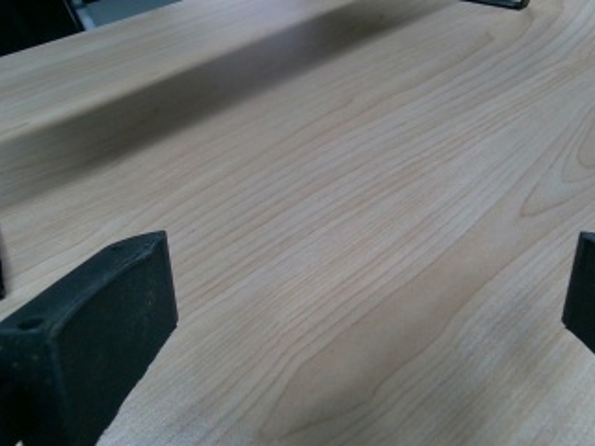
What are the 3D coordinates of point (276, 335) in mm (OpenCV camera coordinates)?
(-9, 51, 184)

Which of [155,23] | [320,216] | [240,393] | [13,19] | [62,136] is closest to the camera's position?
[240,393]

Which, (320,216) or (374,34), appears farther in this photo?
(374,34)

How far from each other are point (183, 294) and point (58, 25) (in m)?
1.823

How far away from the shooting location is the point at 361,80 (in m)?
0.351

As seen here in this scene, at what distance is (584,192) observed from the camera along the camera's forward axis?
0.219 m

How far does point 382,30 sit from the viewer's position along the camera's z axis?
431 millimetres

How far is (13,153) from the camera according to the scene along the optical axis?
338 millimetres

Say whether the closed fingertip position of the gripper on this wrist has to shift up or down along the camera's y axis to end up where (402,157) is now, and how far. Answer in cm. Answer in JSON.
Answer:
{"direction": "up", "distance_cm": 5.1}

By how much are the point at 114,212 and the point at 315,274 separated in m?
0.141

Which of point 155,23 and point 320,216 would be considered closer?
point 320,216

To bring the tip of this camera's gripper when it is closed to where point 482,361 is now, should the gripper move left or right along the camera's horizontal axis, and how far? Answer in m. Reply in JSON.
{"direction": "right", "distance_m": 0.058}

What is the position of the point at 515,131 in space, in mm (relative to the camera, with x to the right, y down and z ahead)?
(152, -64, 268)

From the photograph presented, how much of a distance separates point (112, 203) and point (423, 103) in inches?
9.35

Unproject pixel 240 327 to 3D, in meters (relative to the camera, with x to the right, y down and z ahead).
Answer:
(-0.026, 0.049, 0.190)

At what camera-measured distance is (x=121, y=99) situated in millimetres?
388

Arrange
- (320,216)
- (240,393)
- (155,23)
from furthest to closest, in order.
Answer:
(155,23)
(320,216)
(240,393)

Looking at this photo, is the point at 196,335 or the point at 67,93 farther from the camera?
the point at 67,93

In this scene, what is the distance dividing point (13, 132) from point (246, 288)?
292 mm

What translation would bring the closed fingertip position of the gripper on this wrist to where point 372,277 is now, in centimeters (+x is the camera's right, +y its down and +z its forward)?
(1.9, 2.1, 8.8)

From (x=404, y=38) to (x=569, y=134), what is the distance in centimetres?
21.4

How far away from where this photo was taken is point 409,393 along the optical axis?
0.513 ft

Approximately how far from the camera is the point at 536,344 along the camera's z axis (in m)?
0.161

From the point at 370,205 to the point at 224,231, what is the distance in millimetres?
87

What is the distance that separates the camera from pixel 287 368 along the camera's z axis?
17.2 centimetres

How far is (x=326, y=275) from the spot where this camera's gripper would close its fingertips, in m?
0.095

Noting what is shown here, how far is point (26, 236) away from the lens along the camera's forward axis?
0.258m
